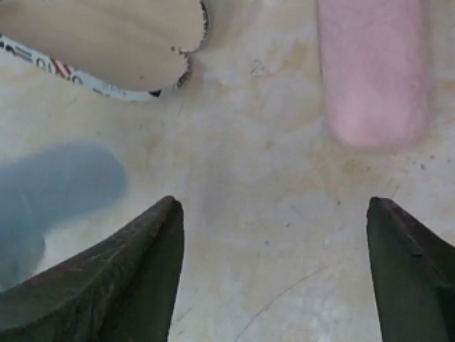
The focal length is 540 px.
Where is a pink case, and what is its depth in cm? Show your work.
Location: (369, 7)
Opposite edges: (320, 27), (423, 17)
Span in the image = √((423 - 320)² + (27 - 17)²) = 103 px
Physical span ≈ 5.9 cm
Depth = focal length × physical span / span in the image = 540 × 5.9 / 103 = 30.9 cm
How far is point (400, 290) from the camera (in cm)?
10.7
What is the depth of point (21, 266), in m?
0.20
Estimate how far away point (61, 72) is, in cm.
33.6
